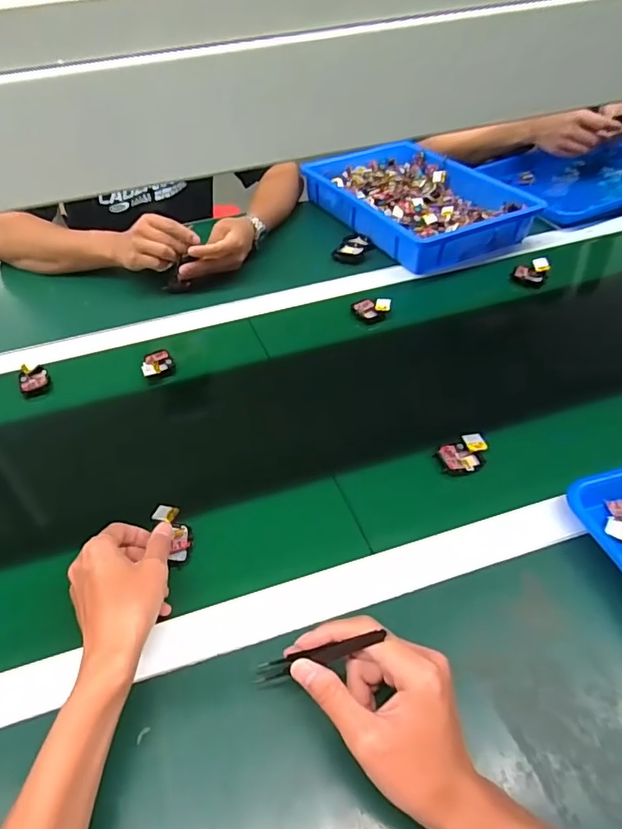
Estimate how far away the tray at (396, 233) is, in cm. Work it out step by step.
Opposite edges: (308, 162), (509, 250)
True size ≈ 38.9 cm
Apparent size = √((509 − 308)² + (250 − 162)²) = 219 px
Focal length ≈ 510 px
Depth = focal length × true size / apparent size = 510 × 38.9 / 219 = 90.6 cm
